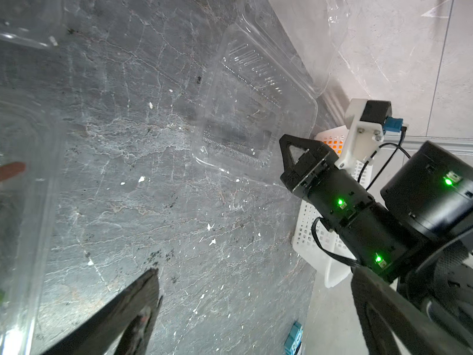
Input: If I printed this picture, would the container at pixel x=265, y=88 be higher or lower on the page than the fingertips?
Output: Higher.
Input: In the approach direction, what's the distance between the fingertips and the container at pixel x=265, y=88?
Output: 288 millimeters.
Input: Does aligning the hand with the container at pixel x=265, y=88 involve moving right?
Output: Yep.
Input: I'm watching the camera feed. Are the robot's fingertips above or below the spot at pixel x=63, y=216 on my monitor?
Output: Below.
